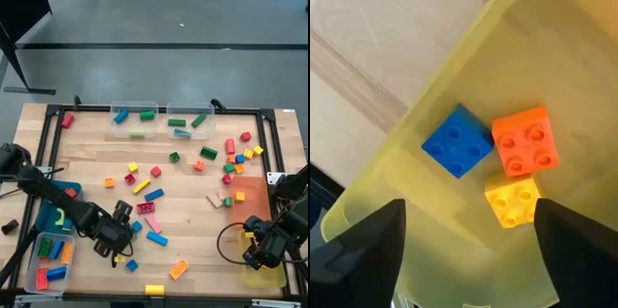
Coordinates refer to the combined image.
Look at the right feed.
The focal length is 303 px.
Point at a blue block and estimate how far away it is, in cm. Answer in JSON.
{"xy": [457, 143], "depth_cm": 17.5}
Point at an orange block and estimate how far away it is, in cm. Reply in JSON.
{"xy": [527, 141], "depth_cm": 16.6}
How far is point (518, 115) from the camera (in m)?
0.176
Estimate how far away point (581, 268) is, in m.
0.081
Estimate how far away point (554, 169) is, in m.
0.196
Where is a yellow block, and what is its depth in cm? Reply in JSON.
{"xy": [512, 200], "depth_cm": 18.7}
